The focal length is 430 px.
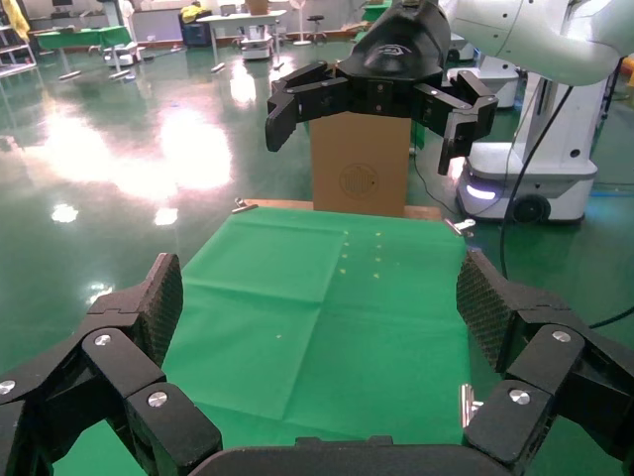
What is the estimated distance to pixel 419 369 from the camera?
0.732 metres

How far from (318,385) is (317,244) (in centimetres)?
41.2

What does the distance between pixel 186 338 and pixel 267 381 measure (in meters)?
0.178

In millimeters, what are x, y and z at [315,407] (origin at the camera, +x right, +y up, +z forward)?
(-3, -259, 657)

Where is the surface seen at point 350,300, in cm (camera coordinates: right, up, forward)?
(6.5, -12.6, 87.0)

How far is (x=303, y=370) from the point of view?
71.6cm

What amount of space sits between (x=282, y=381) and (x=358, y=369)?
128 millimetres

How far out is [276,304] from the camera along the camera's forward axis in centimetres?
85.0

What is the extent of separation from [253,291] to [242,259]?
4.61 inches

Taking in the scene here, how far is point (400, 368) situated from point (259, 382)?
23.8 cm

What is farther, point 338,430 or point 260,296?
point 260,296

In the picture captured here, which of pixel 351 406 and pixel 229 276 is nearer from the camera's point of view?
pixel 351 406

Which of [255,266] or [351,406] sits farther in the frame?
[255,266]

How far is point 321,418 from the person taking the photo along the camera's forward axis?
0.640 metres

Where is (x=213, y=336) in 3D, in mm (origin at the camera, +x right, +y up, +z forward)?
(-188, -179, 770)

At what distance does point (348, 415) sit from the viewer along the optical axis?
2.130 feet

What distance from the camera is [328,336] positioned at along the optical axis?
785mm

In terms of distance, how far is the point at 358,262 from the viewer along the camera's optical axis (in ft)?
3.234

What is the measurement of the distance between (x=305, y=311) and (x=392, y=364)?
195 mm

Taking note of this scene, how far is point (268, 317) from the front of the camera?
81.7cm

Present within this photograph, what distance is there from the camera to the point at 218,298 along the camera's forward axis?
85.7 cm
